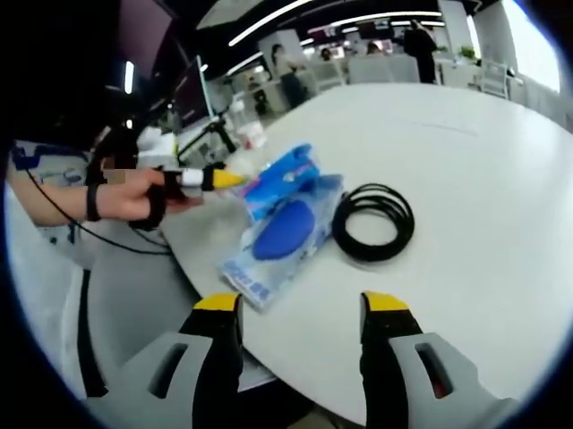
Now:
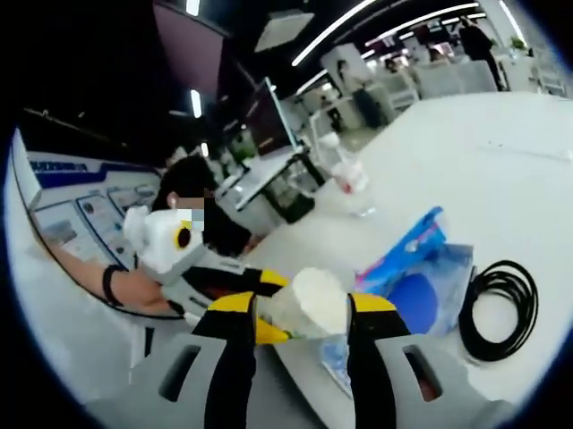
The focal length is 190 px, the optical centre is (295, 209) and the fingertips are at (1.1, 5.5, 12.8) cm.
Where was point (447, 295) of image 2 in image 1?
[321, 211]
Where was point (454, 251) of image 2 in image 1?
[326, 180]
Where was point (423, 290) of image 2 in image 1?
[302, 212]
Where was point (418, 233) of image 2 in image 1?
[294, 166]
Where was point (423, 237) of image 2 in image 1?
[300, 170]
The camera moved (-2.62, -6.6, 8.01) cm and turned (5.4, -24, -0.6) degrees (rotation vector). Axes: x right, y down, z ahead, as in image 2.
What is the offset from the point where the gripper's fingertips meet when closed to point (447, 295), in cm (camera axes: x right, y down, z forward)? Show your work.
Match in image 1: (321, 211)
Lens distortion: too large to triangulate
Estimated depth: about 14.1 cm
Right of the camera: about 16.5 cm
Down from the camera: about 9.3 cm
From the fingertips = (right, down, depth) - fingertips = (16.5, 9.3, 14.1) - (1.1, 5.5, 12.8) = (15.4, 3.8, 1.3) cm
Is that point where the fingertips would close? no
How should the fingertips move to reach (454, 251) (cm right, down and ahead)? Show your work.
Match in image 1: (326, 180)
Lens distortion: too large to triangulate
Estimated depth: about 15.9 cm
Right of the camera: about 18.4 cm
Down from the camera: about 4.9 cm
From the fingertips = (right, down, depth) - fingertips = (18.4, 4.9, 15.9) - (1.1, 5.5, 12.8) = (17.3, -0.6, 3.1) cm
Is that point where the fingertips would close? no
